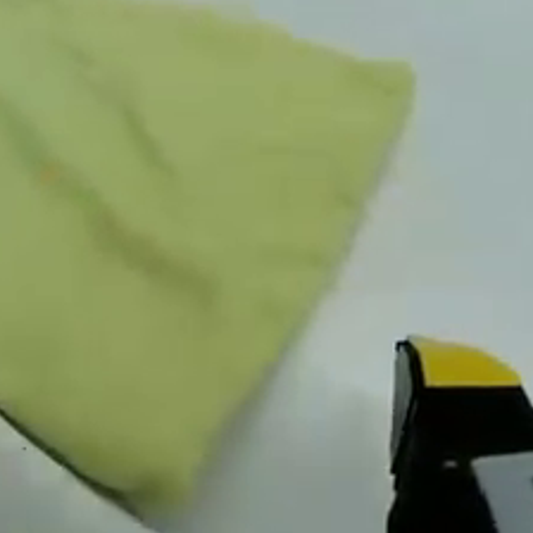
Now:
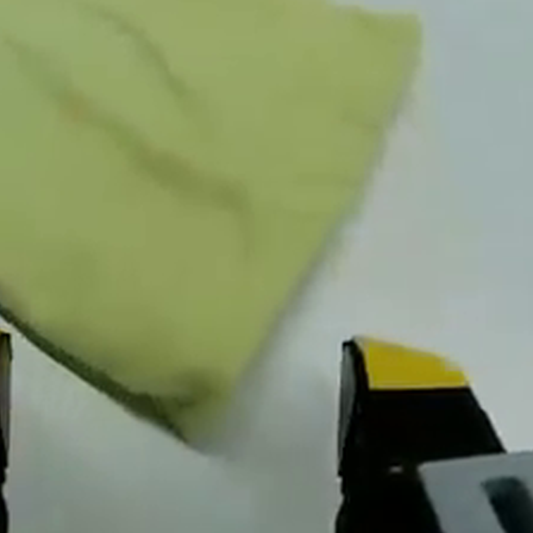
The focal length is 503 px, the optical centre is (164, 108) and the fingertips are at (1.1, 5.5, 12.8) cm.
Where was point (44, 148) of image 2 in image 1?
[12, 211]
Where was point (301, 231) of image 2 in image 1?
[270, 316]
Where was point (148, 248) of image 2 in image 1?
[113, 329]
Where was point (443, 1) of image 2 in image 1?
[441, 27]
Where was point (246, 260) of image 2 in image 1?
[212, 345]
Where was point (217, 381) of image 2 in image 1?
[179, 471]
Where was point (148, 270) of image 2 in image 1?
[112, 352]
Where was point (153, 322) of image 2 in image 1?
[116, 407]
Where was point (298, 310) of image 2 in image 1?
[266, 398]
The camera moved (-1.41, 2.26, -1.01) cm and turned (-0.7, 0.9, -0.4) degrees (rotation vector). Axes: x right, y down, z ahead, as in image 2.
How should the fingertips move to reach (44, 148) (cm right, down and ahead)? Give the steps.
In image 1: (12, 211)
Lens distortion: too large to triangulate
Depth ~ 20.5 cm
Right of the camera = (x - centre x) * depth / focal length = (44 - 164) * 20.5 / 503 = -4.9 cm
Down from the camera = (y - centre y) * depth / focal length = (148 - 108) * 20.5 / 503 = 1.6 cm
Offset = (right, down, depth) - fingertips = (-4.9, 1.6, 20.5) - (1.1, 5.5, 12.8) = (-6.0, -3.9, 7.7) cm
Between the fingers? no
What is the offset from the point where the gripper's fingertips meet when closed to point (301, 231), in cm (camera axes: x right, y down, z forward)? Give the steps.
In image 1: (270, 316)
Lens distortion: too large to triangulate
Depth ~ 15.7 cm
Right of the camera ~ 4.5 cm
Down from the camera ~ 4.0 cm
Offset = (right, down, depth) - fingertips = (4.5, 4.0, 15.7) - (1.1, 5.5, 12.8) = (3.4, -1.5, 2.9) cm
Between the fingers? no
